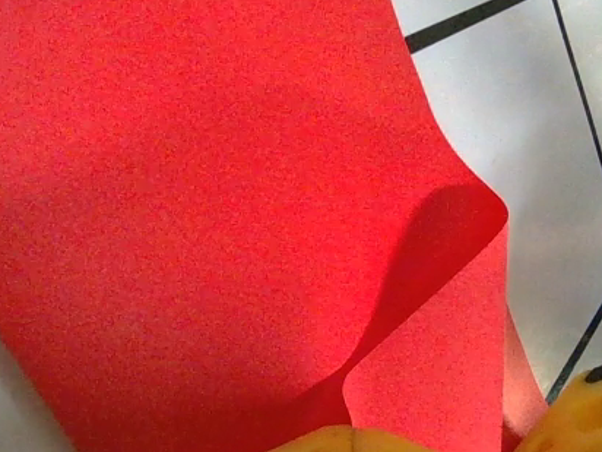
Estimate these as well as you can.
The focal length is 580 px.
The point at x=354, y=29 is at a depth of 115 millimetres.
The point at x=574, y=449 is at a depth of 122 millimetres.
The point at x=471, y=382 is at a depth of 121 millimetres.
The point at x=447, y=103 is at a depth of 134 millimetres.
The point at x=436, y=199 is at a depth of 125 millimetres.
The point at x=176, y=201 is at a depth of 86 millimetres.
